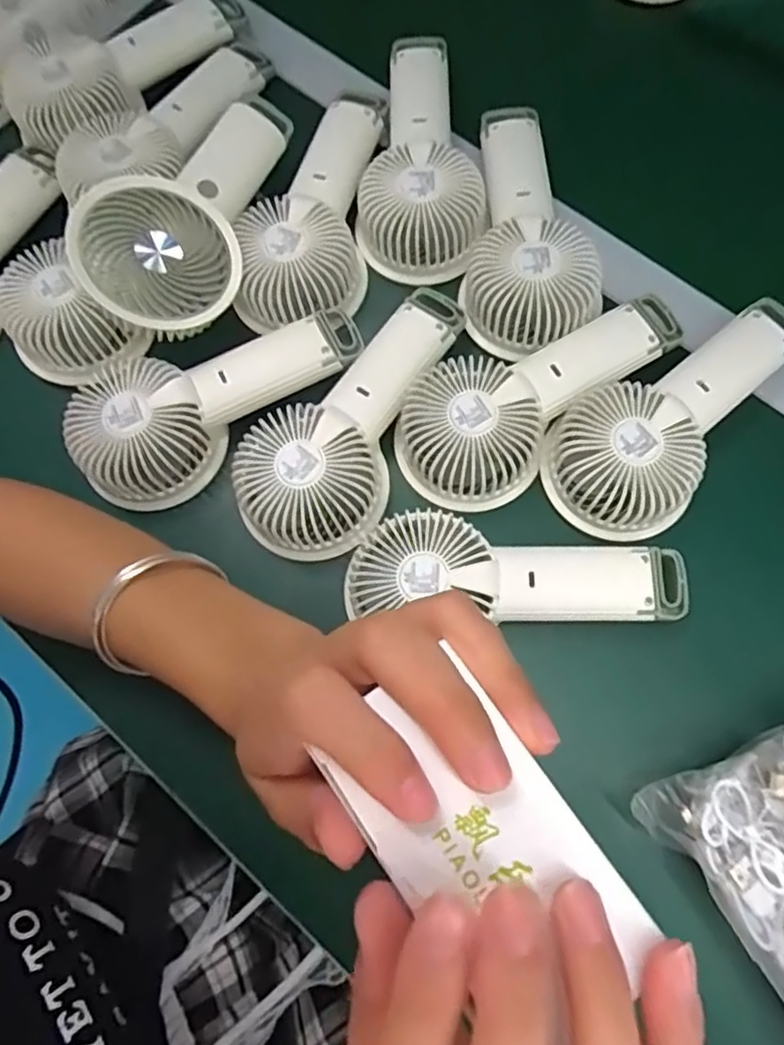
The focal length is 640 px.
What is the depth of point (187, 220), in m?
0.366
